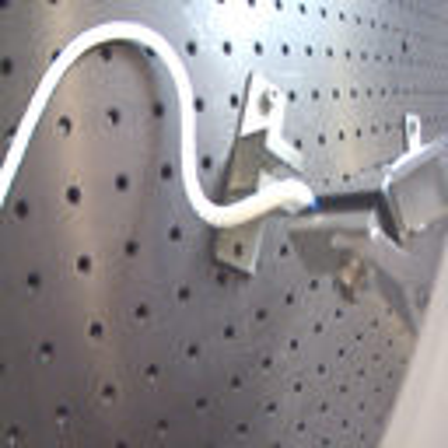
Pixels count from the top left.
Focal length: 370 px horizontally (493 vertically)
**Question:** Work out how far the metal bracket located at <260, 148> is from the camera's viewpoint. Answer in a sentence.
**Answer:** The metal bracket located at <260, 148> is at a depth of 7.8 inches.

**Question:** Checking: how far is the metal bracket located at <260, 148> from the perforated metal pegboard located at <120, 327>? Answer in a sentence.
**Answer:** The distance from the metal bracket located at <260, 148> to the perforated metal pegboard located at <120, 327> is 4.0 inches.

